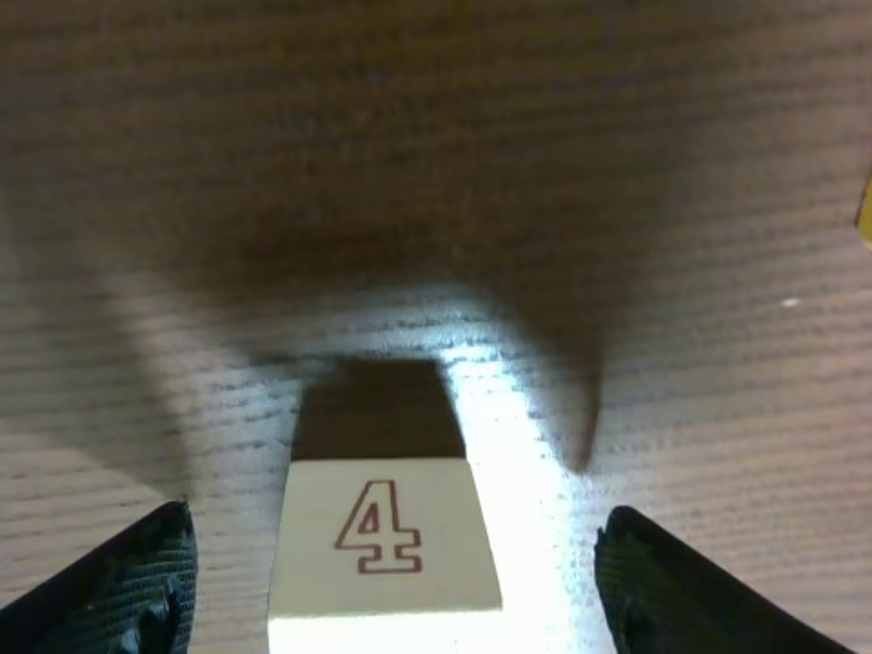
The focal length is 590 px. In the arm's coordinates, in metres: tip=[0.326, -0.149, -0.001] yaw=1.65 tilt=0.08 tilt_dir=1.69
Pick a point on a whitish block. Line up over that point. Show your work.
Whitish block: pixel (384, 587)
Going straight down, the gripper lands at: (389, 495)
Offset right in the picture ≈ -0.002 m
Offset up in the picture ≈ 0.008 m, ignoring height (the point only appears below the landing spot because of the viewpoint)
Picture right, in the arm's axes = (cos(yaw), sin(yaw)) = (cos(1.65), sin(1.65)) = (-0.079, 0.997)
Picture up, in the arm's axes = (-sin(yaw), cos(yaw)) = (-0.997, -0.079)
Move = offset right * picture right + offset up * picture up = -0.002 * (-0.079, 0.997) + 0.008 * (-0.997, -0.079) = (-0.008, -0.003) m
New position = tip + move = (0.326, -0.149) + (-0.008, -0.003) = (0.318, -0.152) m
Length of the move = sqrt((-0.008)^2 + (-0.003)^2) = 0.009 m
Lined up to begin with (within 0.02 m)? 0.009 < 0.02, so yes
